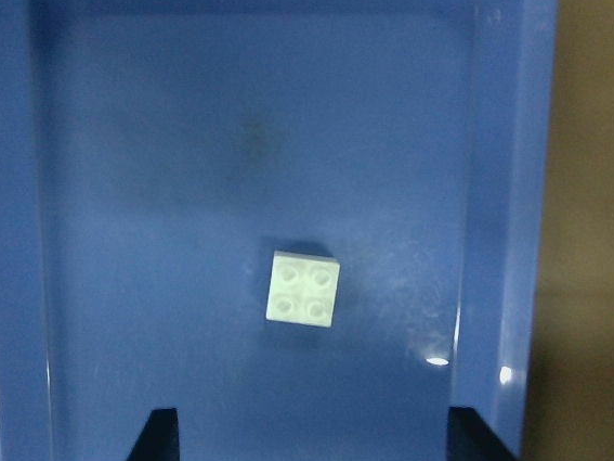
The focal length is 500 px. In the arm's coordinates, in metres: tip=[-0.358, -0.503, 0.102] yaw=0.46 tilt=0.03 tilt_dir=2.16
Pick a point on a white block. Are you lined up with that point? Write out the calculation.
White block: pixel (303, 281)
Going straight down, the gripper lands at: (302, 327)
Offset right in the picture ≈ 0.000 m
Offset up in the picture ≈ 0.029 m
Picture right, in the arm's axes = (cos(yaw), sin(yaw)) = (cos(0.46), sin(0.46)) = (0.896, 0.444)
Picture up, in the arm's axes = (-sin(yaw), cos(yaw)) = (-0.444, 0.896)
Move = offset right × picture right + offset up × picture up = 0.000 × (0.896, 0.444) + 0.029 × (-0.444, 0.896) = (-0.013, 0.026) m
Goal = tip + move = (-0.358, -0.503) + (-0.013, 0.026) = (-0.371, -0.477) m
Length of the move = √((-0.013)² + 0.026²) = 0.029 m
Lined up (within 0.02 m)? 0.029 ≥ 0.02, so no
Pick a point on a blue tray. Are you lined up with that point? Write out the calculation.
Blue tray: pixel (157, 133)
Going straight down, the gripper lands at: (302, 327)
Offset right in the picture ≈ -0.073 m
Offset up in the picture ≈ 0.104 m
Picture right, in the arm's axes = (cos(yaw), sin(yaw)) = (cos(0.46), sin(0.46)) = (0.896, 0.444)
Picture up, in the arm's axes = (-sin(yaw), cos(yaw)) = (-0.444, 0.896)
Move = offset right × picture right + offset up × picture up = -0.073 × (0.896, 0.444) + 0.104 × (-0.444, 0.896) = (-0.112, 0.061) m
Goal = tip + move = (-0.358, -0.503) + (-0.112, 0.061) = (-0.470, -0.442) m
Length of the move = √((-0.112)² + 0.061²) = 0.128 m
Lined up (within 0.02 m)? 0.128 ≥ 0.02, so no
